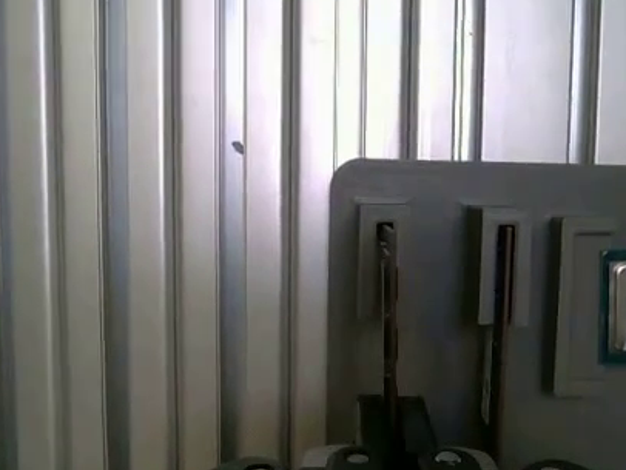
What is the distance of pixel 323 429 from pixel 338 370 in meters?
0.024

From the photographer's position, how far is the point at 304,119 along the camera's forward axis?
8.07 inches

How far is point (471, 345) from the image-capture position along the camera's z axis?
19.8 centimetres

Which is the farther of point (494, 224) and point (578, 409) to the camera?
point (578, 409)

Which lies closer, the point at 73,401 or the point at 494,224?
the point at 494,224

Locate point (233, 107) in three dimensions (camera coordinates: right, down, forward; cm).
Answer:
(-2.6, -4.3, 20.6)

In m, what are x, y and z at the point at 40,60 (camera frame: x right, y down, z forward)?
(-0.090, -0.058, 0.207)

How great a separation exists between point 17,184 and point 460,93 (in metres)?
0.152

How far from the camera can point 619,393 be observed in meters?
0.198

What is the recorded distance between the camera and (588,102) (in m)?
0.202

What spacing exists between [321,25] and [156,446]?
15.5 cm

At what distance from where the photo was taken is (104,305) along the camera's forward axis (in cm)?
21.1

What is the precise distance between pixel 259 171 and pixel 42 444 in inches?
4.78

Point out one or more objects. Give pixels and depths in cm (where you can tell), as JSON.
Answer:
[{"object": "grey holder", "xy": [622, 196], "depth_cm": 19.4}, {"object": "ram", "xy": [389, 336]}]

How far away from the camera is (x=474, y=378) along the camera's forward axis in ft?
0.652

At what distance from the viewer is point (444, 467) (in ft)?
0.362

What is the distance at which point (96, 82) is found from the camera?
207mm
